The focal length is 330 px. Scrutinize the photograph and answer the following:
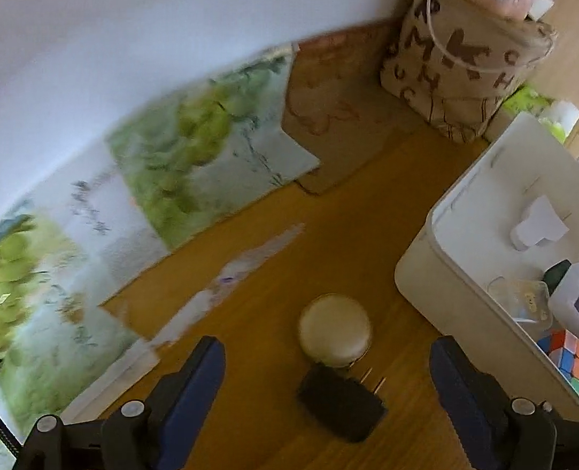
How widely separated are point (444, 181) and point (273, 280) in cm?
20.3

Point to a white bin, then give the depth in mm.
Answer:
[462,228], 285 mm

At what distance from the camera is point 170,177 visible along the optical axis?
246 mm

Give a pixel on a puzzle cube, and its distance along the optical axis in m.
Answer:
(570,363), 0.172 m

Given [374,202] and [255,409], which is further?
[374,202]

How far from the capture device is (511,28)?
0.202m

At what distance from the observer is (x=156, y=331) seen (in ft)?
0.719

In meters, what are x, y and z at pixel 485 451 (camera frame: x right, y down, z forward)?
(0.046, 0.052, 0.056)

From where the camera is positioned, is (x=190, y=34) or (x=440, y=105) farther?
(x=440, y=105)

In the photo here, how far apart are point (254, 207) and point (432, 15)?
0.844 ft

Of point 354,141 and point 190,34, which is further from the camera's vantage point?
point 354,141

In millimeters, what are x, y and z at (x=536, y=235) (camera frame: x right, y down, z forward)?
(256, -4, 273)

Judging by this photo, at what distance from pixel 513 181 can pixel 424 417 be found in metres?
0.286

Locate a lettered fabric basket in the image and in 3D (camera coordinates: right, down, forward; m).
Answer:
[462, 73], at (0.170, -0.167, 0.271)

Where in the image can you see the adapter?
[342,402]

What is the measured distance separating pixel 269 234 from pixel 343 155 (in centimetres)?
11.1

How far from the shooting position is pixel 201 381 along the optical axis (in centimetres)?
9.1

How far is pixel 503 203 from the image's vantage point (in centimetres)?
30.8

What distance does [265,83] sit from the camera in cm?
24.2

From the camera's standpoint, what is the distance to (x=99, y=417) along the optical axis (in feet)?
0.601

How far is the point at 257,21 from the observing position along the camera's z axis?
190mm
